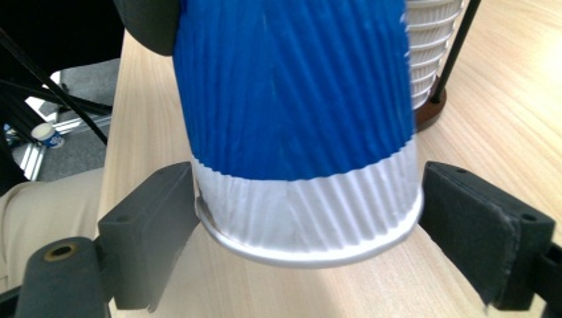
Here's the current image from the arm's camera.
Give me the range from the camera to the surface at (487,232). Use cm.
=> 6.9cm
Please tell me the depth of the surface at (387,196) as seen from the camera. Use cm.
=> 8.2cm
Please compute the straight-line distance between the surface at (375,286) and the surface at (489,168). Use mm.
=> 128mm
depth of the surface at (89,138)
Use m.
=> 1.286m
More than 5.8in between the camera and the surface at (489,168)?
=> Yes
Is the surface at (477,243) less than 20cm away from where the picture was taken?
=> Yes
